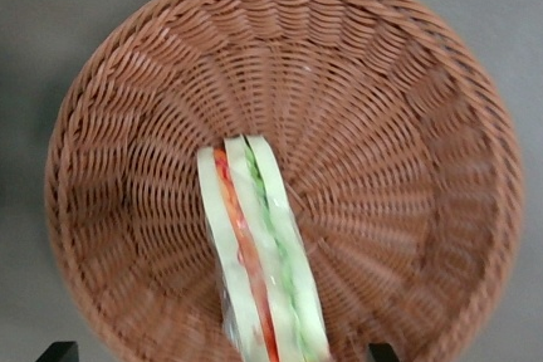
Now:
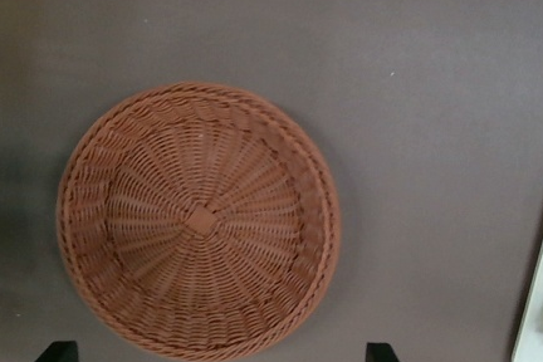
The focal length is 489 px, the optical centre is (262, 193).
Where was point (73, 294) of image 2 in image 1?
[53, 275]
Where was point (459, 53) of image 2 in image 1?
out of view
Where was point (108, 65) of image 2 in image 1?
out of view
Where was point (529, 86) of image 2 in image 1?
out of view
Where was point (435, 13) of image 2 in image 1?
out of view
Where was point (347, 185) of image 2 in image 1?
hidden
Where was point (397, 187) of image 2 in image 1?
out of view
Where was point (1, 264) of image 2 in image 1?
out of view
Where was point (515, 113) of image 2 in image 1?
out of view
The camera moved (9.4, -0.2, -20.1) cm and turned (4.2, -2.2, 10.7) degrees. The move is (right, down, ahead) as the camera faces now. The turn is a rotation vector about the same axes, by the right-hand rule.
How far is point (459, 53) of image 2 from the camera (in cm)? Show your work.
In image 1: out of view, so can't triangulate
Depth by eye ~ 50.7 cm
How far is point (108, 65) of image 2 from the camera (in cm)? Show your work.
In image 1: out of view, so can't triangulate
Depth by eye ~ 53.0 cm
